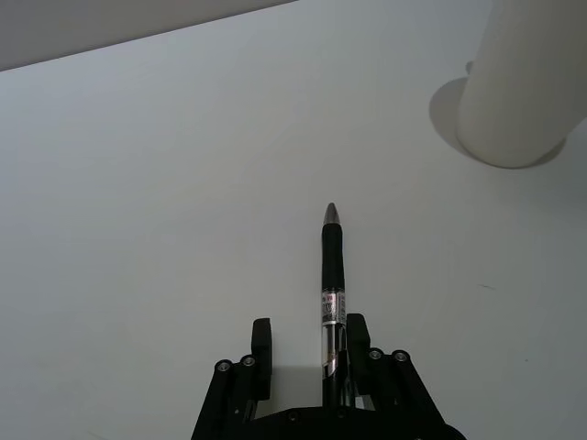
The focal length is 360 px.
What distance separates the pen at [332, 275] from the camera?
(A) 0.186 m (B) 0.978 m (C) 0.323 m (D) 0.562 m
(A)

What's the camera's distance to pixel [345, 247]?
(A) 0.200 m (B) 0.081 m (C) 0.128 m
(A)

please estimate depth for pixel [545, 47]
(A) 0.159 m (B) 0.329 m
(A)

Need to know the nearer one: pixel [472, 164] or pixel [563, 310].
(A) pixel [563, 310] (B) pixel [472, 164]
(A)

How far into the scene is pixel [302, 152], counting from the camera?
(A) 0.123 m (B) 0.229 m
(B)

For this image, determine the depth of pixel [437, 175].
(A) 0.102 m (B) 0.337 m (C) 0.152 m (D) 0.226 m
(D)

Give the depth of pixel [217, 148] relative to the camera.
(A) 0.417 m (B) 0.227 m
(B)

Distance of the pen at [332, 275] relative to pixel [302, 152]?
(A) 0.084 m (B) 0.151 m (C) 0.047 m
(A)

